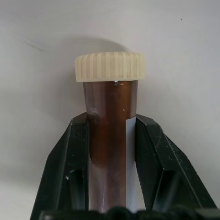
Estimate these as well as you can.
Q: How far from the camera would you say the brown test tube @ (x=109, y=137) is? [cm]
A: 8.1 cm.
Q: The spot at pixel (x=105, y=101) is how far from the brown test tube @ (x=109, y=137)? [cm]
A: 1.6 cm.
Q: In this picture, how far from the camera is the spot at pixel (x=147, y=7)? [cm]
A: 9.4 cm.
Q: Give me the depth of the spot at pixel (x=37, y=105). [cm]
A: 10.2 cm.
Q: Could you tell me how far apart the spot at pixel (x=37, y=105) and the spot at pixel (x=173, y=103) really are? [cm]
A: 7.7 cm.
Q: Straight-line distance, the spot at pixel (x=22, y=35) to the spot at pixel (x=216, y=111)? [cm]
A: 11.7 cm.
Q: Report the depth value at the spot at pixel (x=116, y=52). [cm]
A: 7.1 cm.
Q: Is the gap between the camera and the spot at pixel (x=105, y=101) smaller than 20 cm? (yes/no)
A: Yes.
